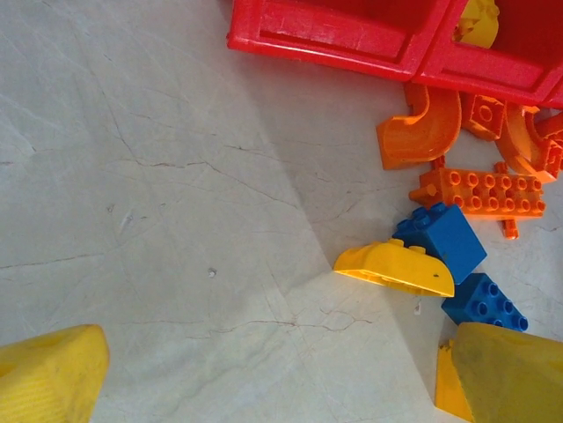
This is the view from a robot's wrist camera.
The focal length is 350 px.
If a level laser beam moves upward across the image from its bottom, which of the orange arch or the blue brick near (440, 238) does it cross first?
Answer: the blue brick
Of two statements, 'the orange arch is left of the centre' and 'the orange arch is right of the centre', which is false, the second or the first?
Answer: the first
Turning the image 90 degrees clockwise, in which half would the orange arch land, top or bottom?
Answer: bottom
